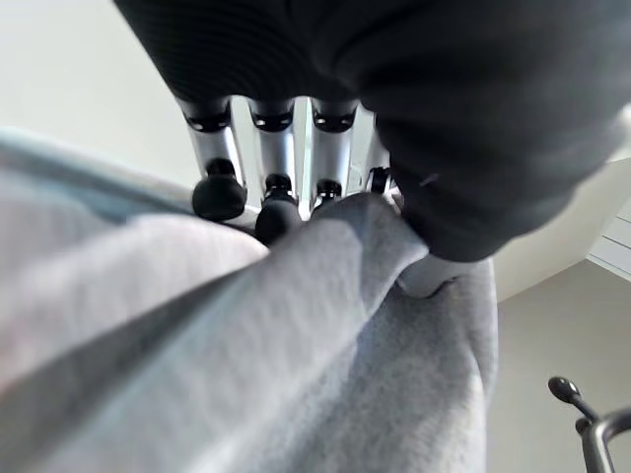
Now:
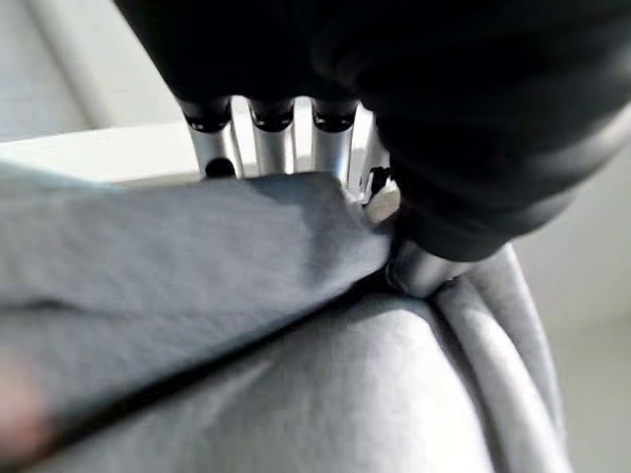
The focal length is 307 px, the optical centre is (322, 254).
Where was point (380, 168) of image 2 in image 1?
on the gripper
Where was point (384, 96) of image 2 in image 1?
on the gripper
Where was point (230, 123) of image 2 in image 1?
on the gripper
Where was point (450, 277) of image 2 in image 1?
on the gripper
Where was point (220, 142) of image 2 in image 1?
on the gripper
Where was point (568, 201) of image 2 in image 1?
on the gripper
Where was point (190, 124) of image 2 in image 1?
on the gripper
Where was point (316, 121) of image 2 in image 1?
on the gripper
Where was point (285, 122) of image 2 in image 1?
on the gripper
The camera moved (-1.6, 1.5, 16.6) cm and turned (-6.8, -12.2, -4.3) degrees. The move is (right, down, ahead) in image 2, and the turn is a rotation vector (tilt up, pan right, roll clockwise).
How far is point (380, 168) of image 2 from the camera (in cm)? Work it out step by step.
In image 1: it moves with the camera, so can't triangulate
Depth ≈ 12.5 cm
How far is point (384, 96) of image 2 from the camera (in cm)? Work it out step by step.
In image 1: it moves with the camera, so can't triangulate
Depth ≈ 5.5 cm
